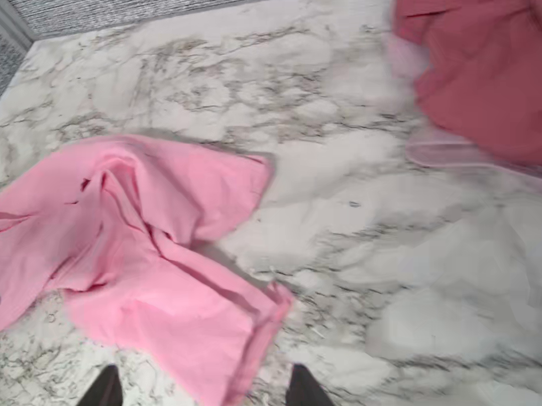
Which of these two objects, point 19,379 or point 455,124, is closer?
point 455,124

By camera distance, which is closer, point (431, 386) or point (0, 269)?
point (431, 386)

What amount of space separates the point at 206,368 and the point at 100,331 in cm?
13.0

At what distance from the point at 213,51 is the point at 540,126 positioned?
349mm

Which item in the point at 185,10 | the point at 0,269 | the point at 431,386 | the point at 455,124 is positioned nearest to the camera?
the point at 431,386

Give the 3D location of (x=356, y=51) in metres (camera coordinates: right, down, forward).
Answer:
(0.089, -0.155, 0.388)

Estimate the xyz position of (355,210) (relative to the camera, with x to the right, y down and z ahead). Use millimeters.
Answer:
(70, 5, 314)

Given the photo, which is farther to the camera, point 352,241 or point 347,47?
point 347,47

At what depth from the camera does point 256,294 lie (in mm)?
292

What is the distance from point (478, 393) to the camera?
9.68 inches

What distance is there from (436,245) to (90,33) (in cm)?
61.8

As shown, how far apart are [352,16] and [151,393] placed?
430mm

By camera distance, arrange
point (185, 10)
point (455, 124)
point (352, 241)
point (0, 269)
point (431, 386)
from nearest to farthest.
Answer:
point (431, 386)
point (455, 124)
point (352, 241)
point (0, 269)
point (185, 10)

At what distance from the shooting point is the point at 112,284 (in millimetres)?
314

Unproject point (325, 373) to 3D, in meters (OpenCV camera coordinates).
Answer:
(0.037, 0.119, 0.267)

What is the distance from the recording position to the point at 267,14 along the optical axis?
17.81 inches

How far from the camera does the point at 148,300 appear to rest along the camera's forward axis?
0.303 metres

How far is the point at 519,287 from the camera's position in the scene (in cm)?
26.6

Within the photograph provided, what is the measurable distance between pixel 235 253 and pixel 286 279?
54 mm

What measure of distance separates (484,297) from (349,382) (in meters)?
0.108

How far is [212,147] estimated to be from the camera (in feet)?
1.243

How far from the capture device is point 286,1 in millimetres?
453

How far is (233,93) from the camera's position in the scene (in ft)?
1.339
